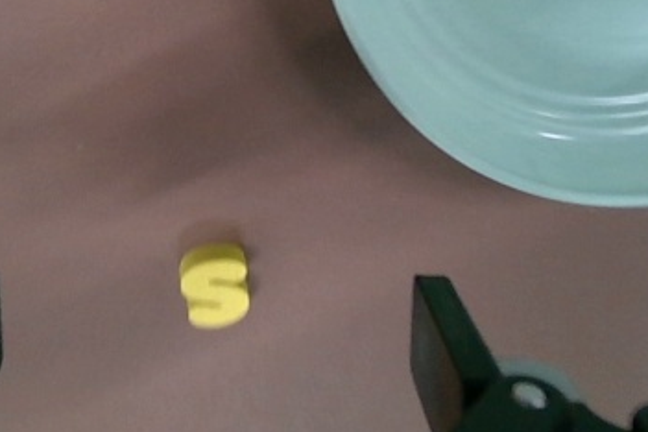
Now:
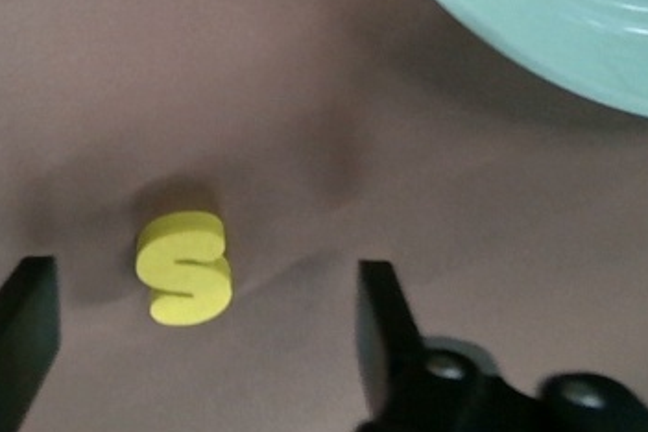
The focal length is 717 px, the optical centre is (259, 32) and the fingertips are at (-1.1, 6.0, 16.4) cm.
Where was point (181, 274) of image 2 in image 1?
[213, 290]
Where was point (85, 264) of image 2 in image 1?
[142, 282]
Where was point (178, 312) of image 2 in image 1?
[208, 318]
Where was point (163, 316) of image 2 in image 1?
[197, 321]
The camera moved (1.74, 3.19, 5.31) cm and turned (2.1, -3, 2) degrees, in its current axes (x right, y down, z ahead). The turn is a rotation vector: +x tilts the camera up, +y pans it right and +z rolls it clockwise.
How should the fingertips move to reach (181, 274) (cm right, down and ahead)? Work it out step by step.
Same point in image 1: (213, 290)
Lens distortion: small
Corrected for the turn = (213, 290) rotated by (-2.1, 3, -2) degrees = (260, 320)
Parallax in x = 260 - 181 = 79 px
Pixels from centre = 260 - 259 = 1 px
Depth = (focal length * move right - pixels from centre * move ahead) / parallax = (717 * 1.74 - 1 * 5.31) / 79 = (1247.58 - 5.31) / 79 = 1242.27 / 79 = 15.7 cm
Right of the camera = (x - centre x) * depth / focal length = (181 - 259) * 15.7 / 717 = -1.7 cm
Down from the camera = (y - centre y) * depth / focal length = (274 - 32) * 15.7 / 717 = 5.3 cm
From the fingertips = (right, down, depth) - fingertips = (-1.7, 5.3, 15.7) - (-1.1, 6.0, 16.4) = (-0.6, -0.7, -0.7) cm
Would the fingertips close on that exact spot? yes
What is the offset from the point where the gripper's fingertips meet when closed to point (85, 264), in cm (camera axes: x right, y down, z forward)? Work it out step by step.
Same point in image 1: (142, 282)
Lens distortion: small
Corrected for the turn = (142, 282) rotated by (-2.1, 3, -2) degrees = (188, 313)
Parallax in x = 188 - 85 = 103 px
Pixels from centre = 188 - 259 = -71 px
Depth = (focal length * move right - pixels from centre * move ahead) / parallax = (717 * 1.74 - (-71) * 5.31) / 103 = (1247.58 - (-377.01)) / 103 = 1624.59 / 103 = 15.8 cm
Right of the camera = (x - centre x) * depth / focal length = (85 - 259) * 15.8 / 717 = -3.8 cm
Down from the camera = (y - centre y) * depth / focal length = (264 - 32) * 15.8 / 717 = 5.1 cm
From the fingertips = (right, down, depth) - fingertips = (-3.8, 5.1, 15.8) - (-1.1, 6.0, 16.4) = (-2.7, -0.9, -0.6) cm
Would the fingertips close on that exact spot? maybe
